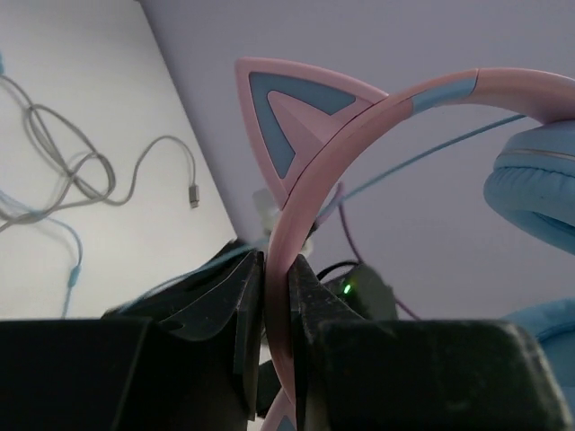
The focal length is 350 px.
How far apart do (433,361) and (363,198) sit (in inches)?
28.71

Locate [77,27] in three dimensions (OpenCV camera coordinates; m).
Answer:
(-0.334, -0.304, 0.547)

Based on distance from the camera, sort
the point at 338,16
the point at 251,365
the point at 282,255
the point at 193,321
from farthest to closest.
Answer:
1. the point at 338,16
2. the point at 282,255
3. the point at 251,365
4. the point at 193,321

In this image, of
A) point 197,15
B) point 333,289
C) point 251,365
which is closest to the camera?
point 251,365

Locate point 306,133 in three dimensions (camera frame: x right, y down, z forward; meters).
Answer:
(0.006, -0.030, 0.119)

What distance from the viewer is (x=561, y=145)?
0.400ft

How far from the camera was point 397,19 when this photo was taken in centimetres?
64.9

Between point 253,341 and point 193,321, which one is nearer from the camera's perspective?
point 193,321

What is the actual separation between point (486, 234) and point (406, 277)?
0.180 meters

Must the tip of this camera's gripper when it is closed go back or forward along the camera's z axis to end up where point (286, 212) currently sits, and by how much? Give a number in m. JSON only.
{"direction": "back", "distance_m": 0.027}

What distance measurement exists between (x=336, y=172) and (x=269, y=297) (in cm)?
5.0

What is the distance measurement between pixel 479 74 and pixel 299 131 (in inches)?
2.57

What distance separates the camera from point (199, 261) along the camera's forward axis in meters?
0.673

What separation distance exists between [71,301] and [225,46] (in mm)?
583

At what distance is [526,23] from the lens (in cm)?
59.8

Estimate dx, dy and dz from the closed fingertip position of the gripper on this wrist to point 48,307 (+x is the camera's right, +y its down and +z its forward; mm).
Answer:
(-262, 80, 235)

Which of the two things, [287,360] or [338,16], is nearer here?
[287,360]

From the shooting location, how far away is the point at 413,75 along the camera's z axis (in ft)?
2.194

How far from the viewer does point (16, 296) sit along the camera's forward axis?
359 mm

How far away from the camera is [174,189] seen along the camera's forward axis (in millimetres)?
664

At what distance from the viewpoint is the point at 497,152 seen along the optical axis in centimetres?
65.4

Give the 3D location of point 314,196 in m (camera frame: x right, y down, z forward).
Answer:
(0.008, -0.008, 0.122)

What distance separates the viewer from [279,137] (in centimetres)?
11.9

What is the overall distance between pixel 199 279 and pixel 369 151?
523 millimetres

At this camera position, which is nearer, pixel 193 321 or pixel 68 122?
pixel 193 321

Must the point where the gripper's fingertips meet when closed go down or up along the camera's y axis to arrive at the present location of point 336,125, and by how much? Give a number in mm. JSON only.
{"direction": "up", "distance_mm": 49}

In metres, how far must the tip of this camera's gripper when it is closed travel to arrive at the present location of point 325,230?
0.645
